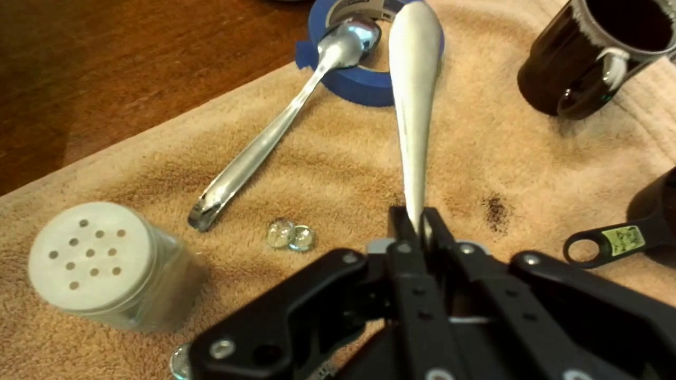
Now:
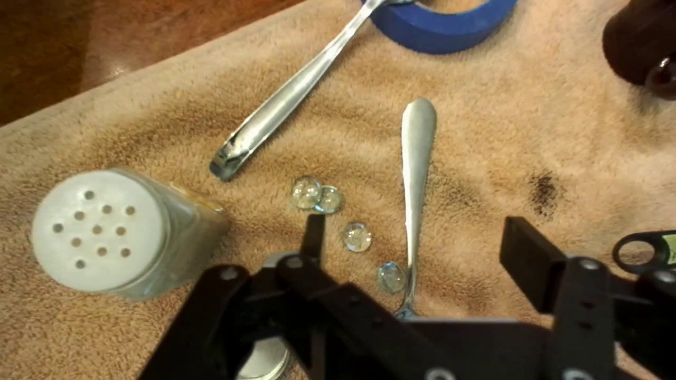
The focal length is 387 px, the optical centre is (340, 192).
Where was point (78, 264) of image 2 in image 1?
[72, 285]
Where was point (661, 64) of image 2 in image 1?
[566, 94]
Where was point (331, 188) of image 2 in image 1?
[304, 227]
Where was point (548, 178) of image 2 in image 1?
[497, 199]
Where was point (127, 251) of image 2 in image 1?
[117, 269]
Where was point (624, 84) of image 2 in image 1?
[543, 116]
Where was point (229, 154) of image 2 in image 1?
[203, 207]
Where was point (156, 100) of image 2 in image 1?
[136, 164]
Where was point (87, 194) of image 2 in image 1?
[82, 222]
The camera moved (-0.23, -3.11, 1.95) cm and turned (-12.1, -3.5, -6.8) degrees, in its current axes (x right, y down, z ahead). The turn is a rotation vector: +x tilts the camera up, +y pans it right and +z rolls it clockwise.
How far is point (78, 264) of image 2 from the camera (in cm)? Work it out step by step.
In image 1: (72, 285)
Lens distortion: small
With the camera's turn undone = (72, 285) rotated by (12.1, 3.5, 6.8) degrees = (106, 171)
Disparity in y = 171 - 264 = -93 px
Pixels from centre = 171 - 192 = -21 px
Depth = (focal length * move down - pixels from centre * move ahead) / disparity = (387 * (-3.11) - (-21) * 1.95) / (-93) = (-1203.57 - (-40.95)) / (-93) = -1162.62 / (-93) = 12.5 cm
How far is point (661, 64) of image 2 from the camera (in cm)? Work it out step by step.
In image 1: (566, 94)
Lens distortion: small
With the camera's turn undone = (566, 94) rotated by (12.1, 3.5, 6.8) degrees = (634, 28)
Disparity in y = 28 - 64 = -36 px
Pixels from centre = 28 - 192 = -164 px
Depth = (focal length * move down - pixels from centre * move ahead) / disparity = (387 * (-3.11) - (-164) * 1.95) / (-36) = (-1203.57 - (-319.8)) / (-36) = -883.77 / (-36) = 24.5 cm
